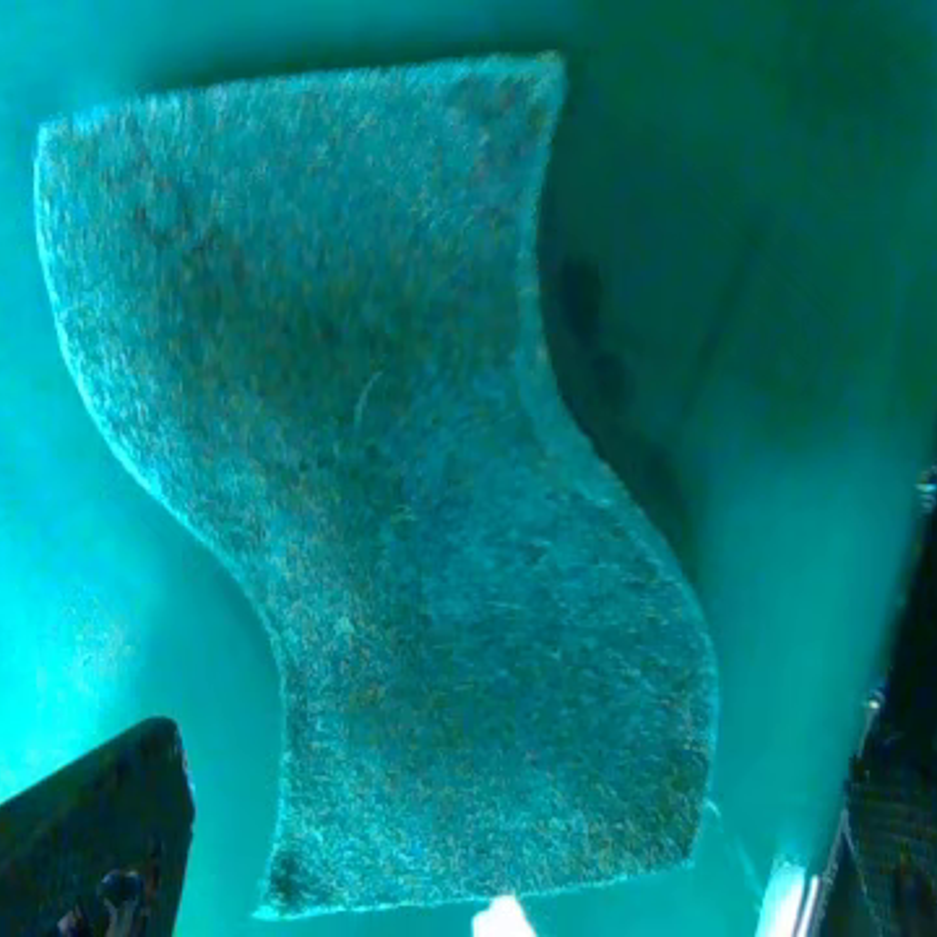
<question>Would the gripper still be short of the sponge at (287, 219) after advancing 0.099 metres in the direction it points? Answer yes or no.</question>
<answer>no</answer>
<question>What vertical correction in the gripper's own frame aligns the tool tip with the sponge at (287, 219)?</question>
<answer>Up 0.053 metres</answer>
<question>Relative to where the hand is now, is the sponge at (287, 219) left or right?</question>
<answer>Left!</answer>
